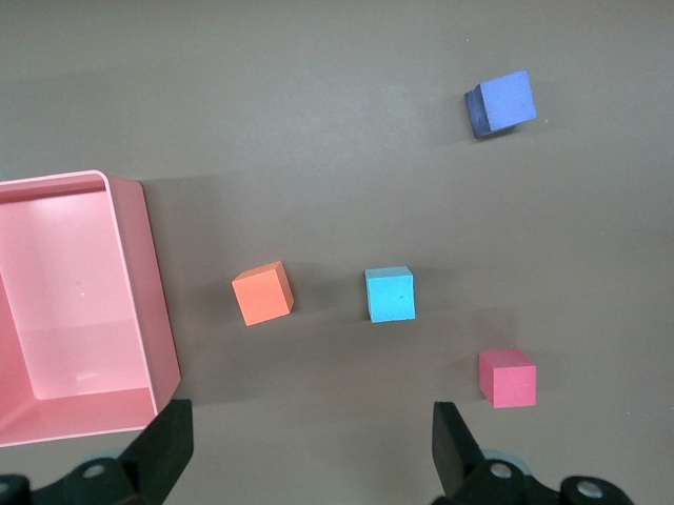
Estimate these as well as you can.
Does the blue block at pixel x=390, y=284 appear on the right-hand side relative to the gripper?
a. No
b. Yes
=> b
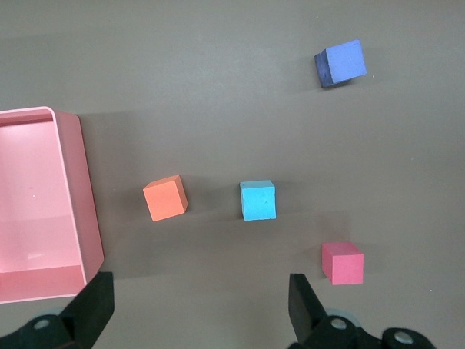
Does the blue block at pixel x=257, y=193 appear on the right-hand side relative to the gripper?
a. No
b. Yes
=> b
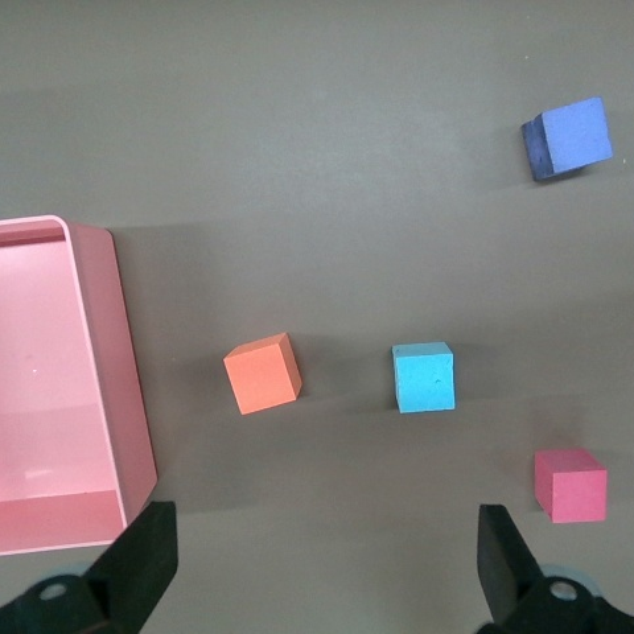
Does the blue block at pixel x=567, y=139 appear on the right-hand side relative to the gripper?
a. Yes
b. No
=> a
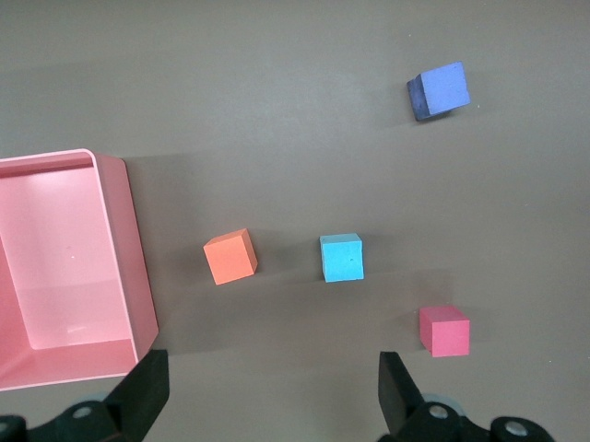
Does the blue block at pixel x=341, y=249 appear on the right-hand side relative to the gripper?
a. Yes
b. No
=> a
